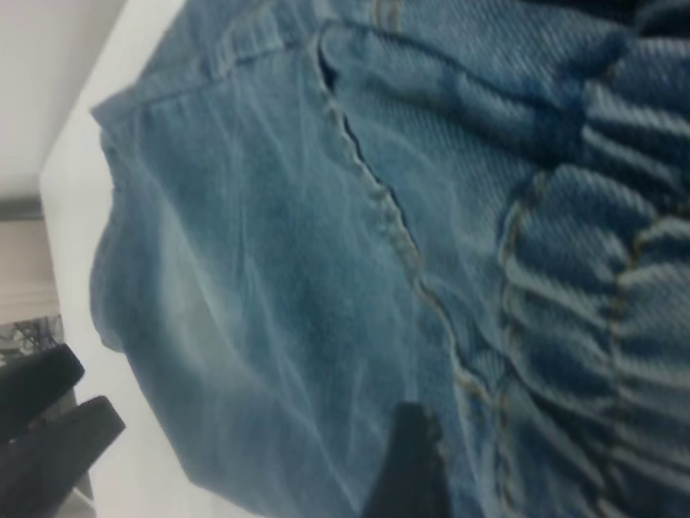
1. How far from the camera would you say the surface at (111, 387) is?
The depth is 72.0 cm.
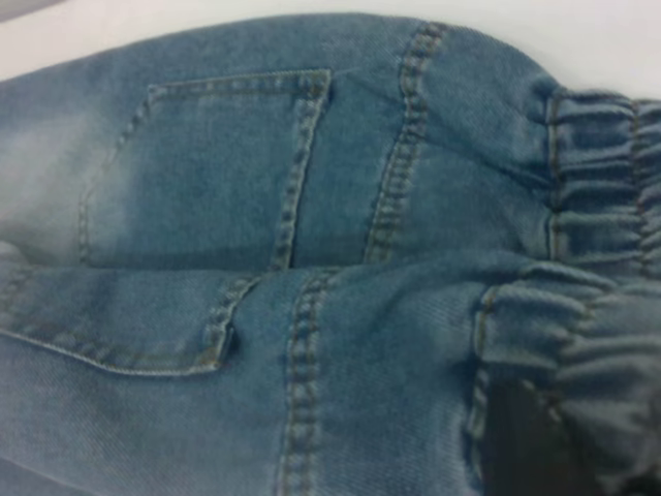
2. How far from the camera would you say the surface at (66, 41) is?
The depth is 38.1 cm.
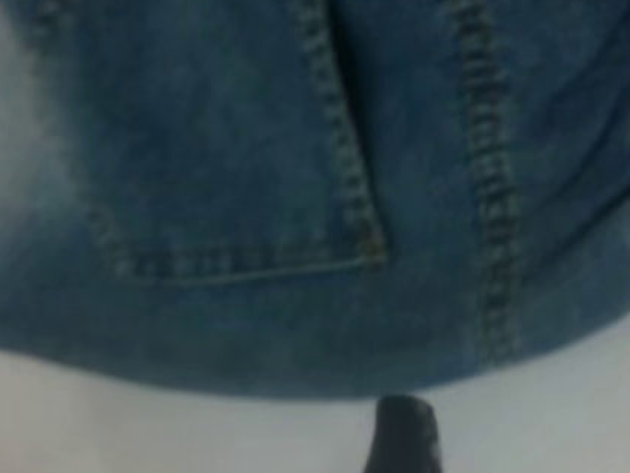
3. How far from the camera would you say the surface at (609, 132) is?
The depth is 22.1 cm.
